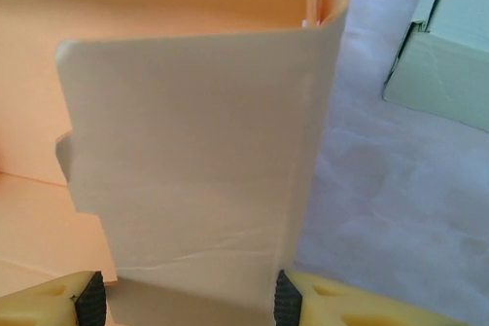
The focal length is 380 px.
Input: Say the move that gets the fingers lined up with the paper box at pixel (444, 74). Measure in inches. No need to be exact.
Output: 4 right and 1 up
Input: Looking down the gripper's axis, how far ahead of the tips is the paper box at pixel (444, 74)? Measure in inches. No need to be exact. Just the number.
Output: 3
